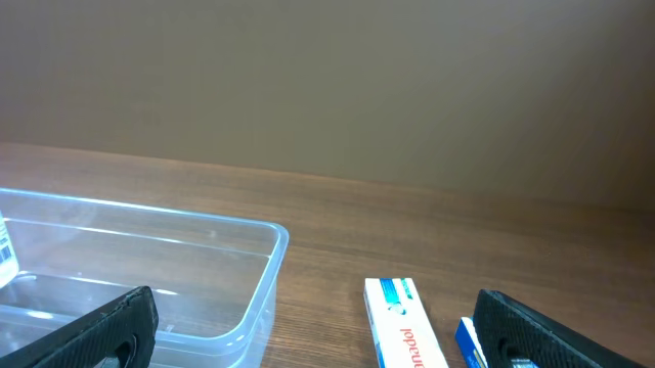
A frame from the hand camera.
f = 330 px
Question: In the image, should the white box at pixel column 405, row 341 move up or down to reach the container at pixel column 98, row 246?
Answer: up

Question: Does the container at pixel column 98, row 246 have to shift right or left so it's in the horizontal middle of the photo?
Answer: right

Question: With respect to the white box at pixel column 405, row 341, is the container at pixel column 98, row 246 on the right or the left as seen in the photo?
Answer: left

